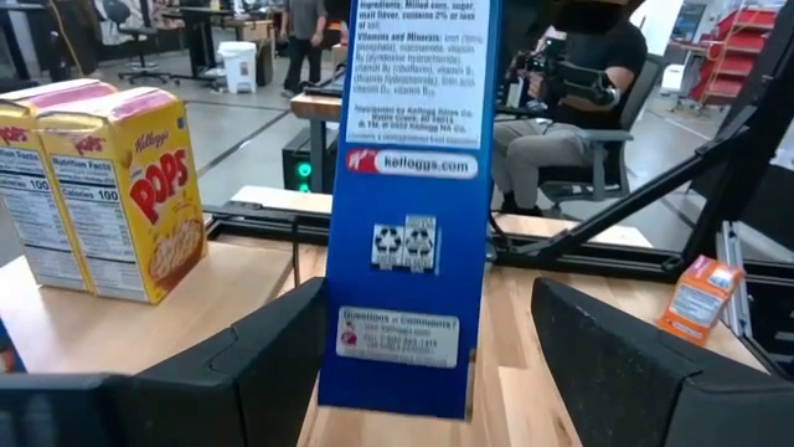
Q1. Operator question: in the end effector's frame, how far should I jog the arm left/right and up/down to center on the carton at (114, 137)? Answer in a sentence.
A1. Aligning the claw with the carton at (114, 137) in the tool frame takes 165 millimetres to the left and 27 millimetres up.

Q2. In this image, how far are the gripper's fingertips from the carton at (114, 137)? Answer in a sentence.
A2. Right now, the carton at (114, 137) is 207 millimetres from the gripper tips.

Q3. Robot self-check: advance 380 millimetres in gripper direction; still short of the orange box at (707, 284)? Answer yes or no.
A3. No.

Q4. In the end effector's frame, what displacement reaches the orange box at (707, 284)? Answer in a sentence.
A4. The fingertips will meet the orange box at (707, 284) after a gripper-frame move of 290 millimetres to the right, 131 millimetres down and 250 millimetres forward.

